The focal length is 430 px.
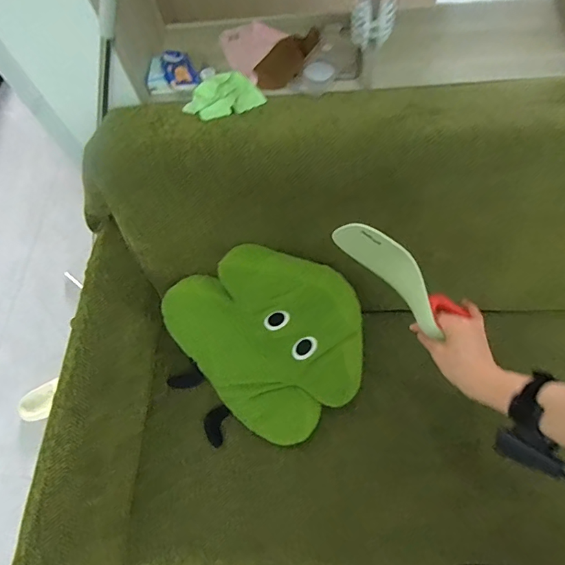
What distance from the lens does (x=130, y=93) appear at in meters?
0.790

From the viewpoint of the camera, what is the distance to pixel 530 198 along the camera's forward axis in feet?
2.413

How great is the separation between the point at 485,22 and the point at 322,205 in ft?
1.489

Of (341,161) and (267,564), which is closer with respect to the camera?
(341,161)

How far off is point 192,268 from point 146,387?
27.4 cm

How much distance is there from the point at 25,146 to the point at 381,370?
5.922 ft

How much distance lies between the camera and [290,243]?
84.7 centimetres

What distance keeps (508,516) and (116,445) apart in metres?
0.754

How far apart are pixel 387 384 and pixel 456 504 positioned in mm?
259

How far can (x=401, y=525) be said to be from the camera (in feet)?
2.780

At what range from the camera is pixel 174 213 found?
790 mm

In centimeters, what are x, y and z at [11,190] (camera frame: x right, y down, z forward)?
(-114.6, -39.1, 179.9)

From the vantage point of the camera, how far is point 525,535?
0.788 meters

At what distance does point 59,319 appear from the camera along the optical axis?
5.228 ft

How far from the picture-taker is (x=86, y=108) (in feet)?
2.790

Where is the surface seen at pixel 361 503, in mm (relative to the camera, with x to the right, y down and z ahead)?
(161, 451, 869)

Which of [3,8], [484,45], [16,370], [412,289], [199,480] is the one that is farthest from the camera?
[16,370]

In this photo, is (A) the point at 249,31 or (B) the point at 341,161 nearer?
(B) the point at 341,161

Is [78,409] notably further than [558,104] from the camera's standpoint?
Yes

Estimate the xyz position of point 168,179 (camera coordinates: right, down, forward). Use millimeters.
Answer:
(-199, -180, 740)

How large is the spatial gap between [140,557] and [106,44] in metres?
0.941

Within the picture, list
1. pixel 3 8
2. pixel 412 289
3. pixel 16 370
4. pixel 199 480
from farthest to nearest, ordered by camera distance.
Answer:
1. pixel 16 370
2. pixel 199 480
3. pixel 3 8
4. pixel 412 289

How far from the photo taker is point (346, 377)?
887 millimetres
